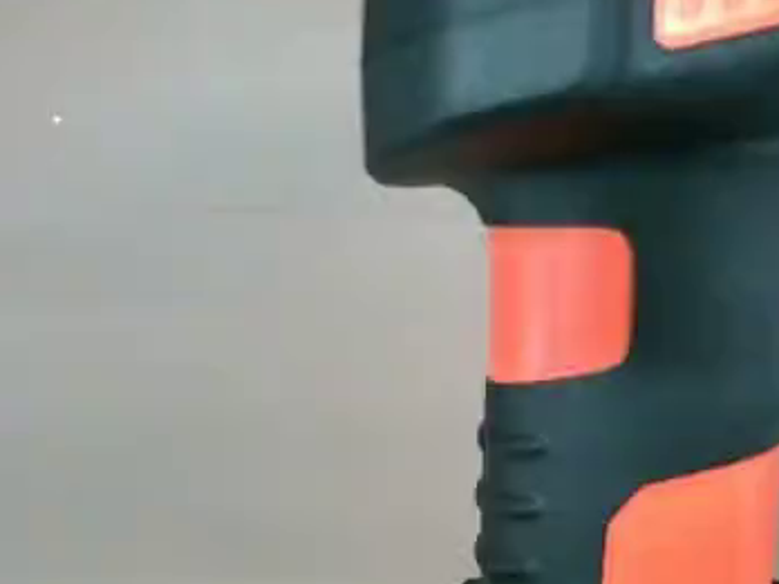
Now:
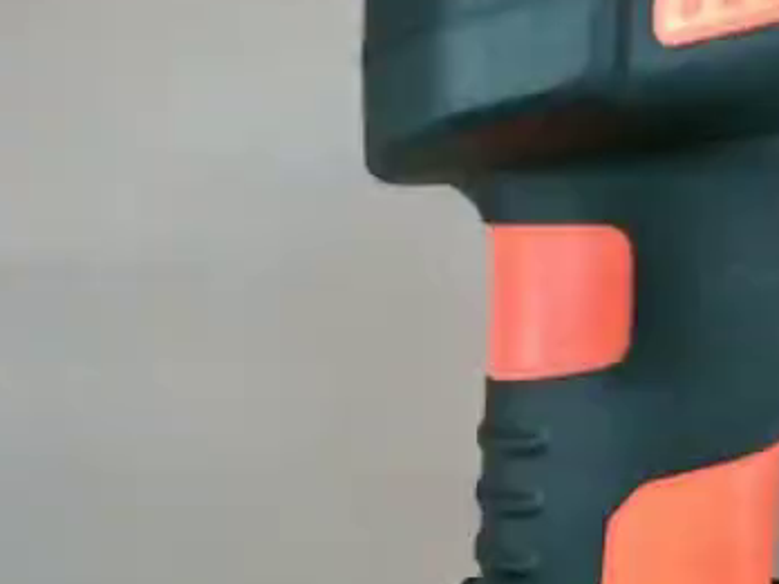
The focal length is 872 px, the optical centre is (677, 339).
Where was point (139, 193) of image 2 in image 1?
[188, 320]
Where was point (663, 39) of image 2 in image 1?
moved
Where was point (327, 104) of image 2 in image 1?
[332, 264]
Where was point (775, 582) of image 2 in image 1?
on the gripper
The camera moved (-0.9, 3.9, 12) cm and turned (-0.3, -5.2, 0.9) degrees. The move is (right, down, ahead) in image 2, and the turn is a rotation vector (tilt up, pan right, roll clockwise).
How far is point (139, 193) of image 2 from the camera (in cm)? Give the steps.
In image 1: (188, 320)
Lens distortion: small
Corrected for the turn = (188, 320) rotated by (0.3, 5.2, -0.9) degrees = (287, 323)
Disparity in x = 287 - 139 = 148 px
Pixels from centre = 287 - 677 = -390 px
Depth = (focal length · move right - pixels from centre · move ahead) / disparity = (872 · (-0.9) - (-390) · 12) / 148 = (-784.8 - (-4680)) / 148 = 3895.2 / 148 = 26.3 cm
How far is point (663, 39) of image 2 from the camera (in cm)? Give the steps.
In image 1: it moved, so can't triangulate
Depth ≈ 9.4 cm
